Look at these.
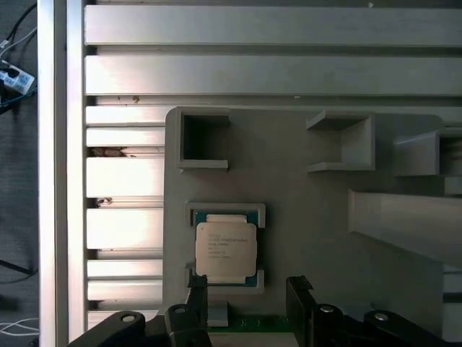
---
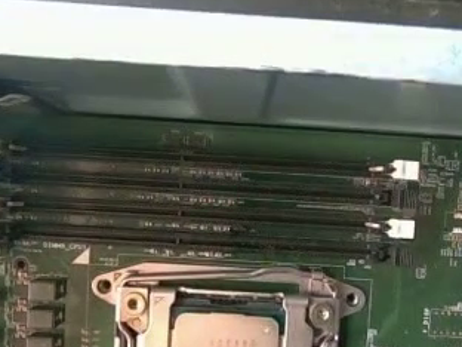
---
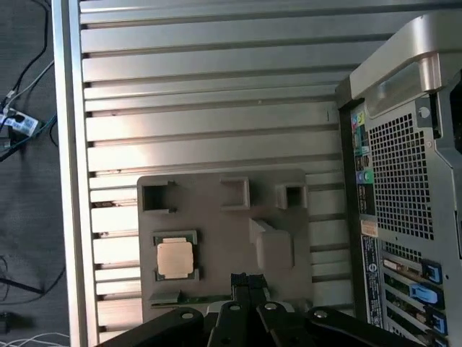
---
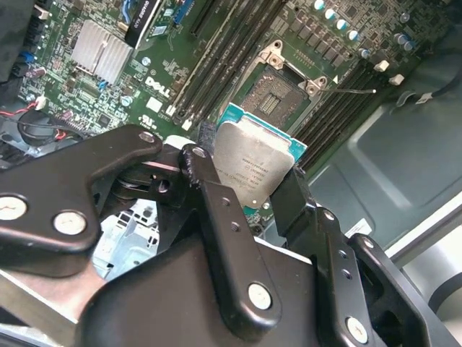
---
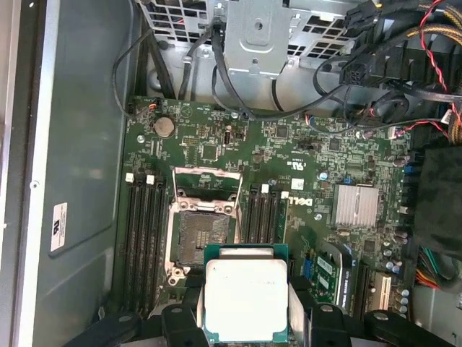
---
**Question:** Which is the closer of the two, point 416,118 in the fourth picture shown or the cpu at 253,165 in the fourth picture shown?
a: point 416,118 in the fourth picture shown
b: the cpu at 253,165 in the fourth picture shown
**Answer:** b: the cpu at 253,165 in the fourth picture shown

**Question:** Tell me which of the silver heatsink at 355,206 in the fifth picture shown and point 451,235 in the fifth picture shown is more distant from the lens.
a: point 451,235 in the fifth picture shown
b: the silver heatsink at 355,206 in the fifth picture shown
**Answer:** b: the silver heatsink at 355,206 in the fifth picture shown

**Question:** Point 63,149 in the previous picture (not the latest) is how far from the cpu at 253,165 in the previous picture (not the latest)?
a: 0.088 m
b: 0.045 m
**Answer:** a: 0.088 m

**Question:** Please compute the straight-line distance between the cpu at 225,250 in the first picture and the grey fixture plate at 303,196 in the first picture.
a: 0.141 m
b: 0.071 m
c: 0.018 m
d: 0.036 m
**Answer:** b: 0.071 m

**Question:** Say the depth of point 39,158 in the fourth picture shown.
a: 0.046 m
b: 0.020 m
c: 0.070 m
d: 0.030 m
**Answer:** c: 0.070 m

